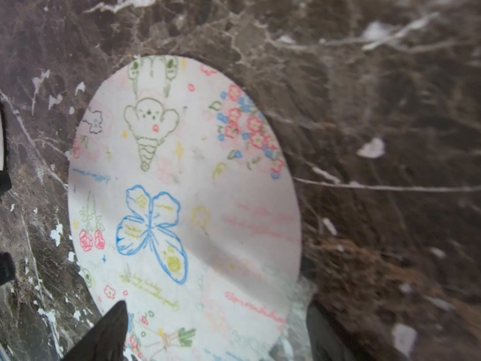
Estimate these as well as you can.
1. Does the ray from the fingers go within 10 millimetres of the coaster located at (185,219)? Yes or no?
no
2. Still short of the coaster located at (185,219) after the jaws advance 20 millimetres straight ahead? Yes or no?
yes
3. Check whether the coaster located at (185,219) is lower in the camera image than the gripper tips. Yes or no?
no
